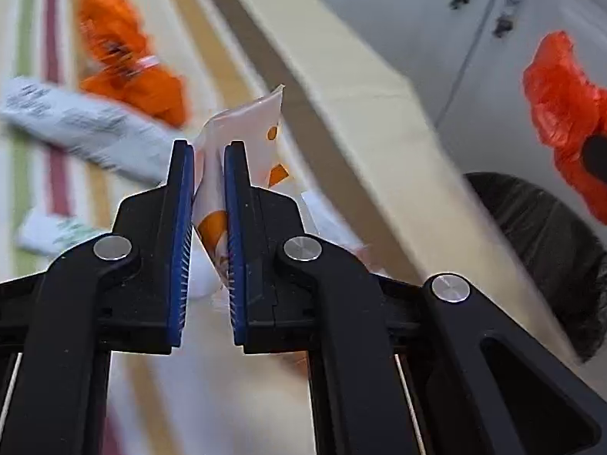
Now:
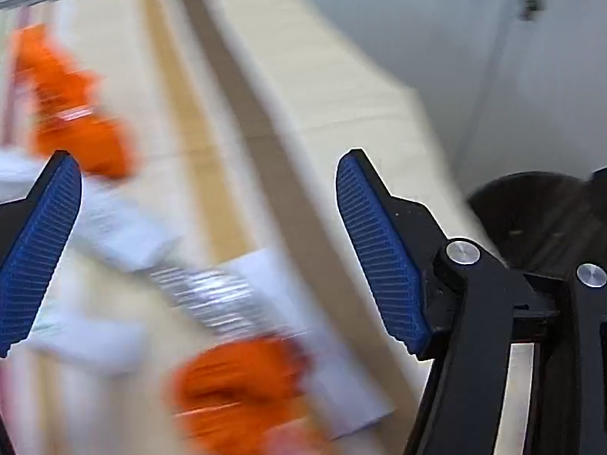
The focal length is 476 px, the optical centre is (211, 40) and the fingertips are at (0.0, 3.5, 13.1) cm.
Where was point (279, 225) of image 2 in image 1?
[316, 180]
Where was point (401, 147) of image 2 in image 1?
[409, 121]
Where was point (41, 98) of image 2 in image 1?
[105, 47]
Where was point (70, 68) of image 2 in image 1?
[139, 21]
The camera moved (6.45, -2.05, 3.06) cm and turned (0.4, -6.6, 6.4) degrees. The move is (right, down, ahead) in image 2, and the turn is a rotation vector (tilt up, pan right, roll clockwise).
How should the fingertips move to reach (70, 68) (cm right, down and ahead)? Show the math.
Match in image 1: (139, 21)
Lens distortion: small
With the camera's turn undone = (139, 21) rotated by (-0.4, 6.6, -6.4) degrees = (193, 30)
Parallax in x = 193 − 70 = 123 px
Pixels from centre = 193 − 211 = -18 px
Depth = (focal length × move right − pixels from centre × move ahead) / parallax = (476 × 6.45 − (-18) × 3.06) / 123 = (3070.2 − (-55.08)) / 123 = 3125.28 / 123 = 25.4 cm
Right of the camera ≈ -7.8 cm
Down from the camera ≈ 1.5 cm
From the fingertips = (right, down, depth) − fingertips = (-7.8, 1.5, 25.4) − (0.0, 3.5, 13.1) = (-7.8, -2.0, 12.3) cm
Between the fingers? no
